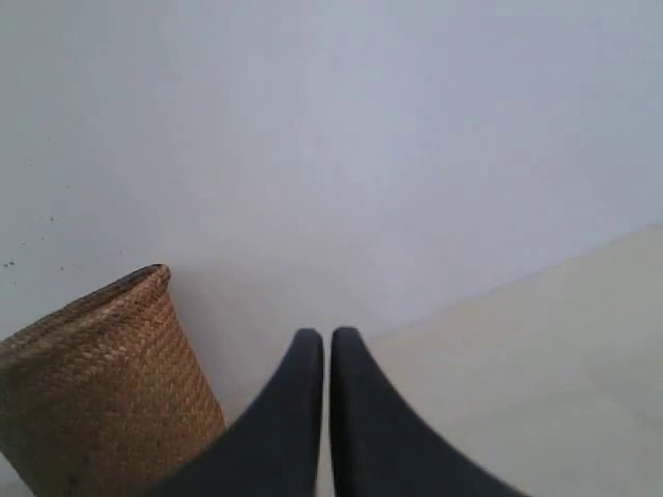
Q1. what depth is pixel (525, 213) at
Tell me briefly.
A1. It's 66.1 cm away.

Q2. Verify: pixel (579, 243) has smaller depth from the camera than pixel (481, 404).
A2. No

Q3. Compare pixel (371, 407) with pixel (387, 324): which one is closer to the camera? Tell me briefly.
A3. I'd say pixel (371, 407).

Q4. What depth does the camera see pixel (341, 218) at? Tell me briefly.
A4. Looks like 67.0 cm.

